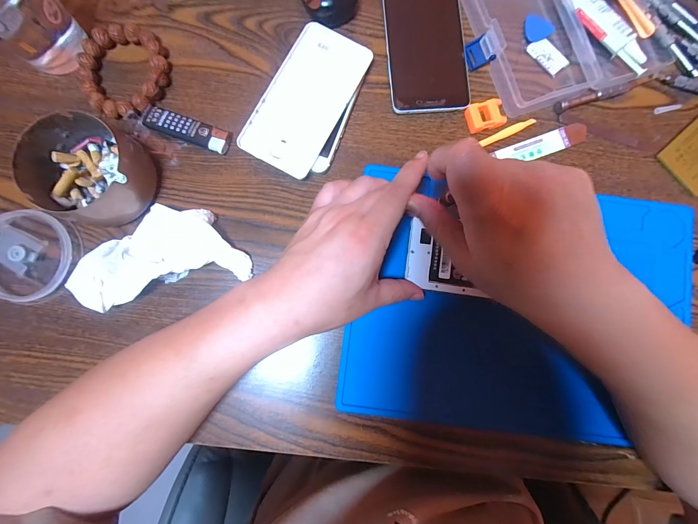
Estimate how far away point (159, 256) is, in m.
0.26
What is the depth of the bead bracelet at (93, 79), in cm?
28.7
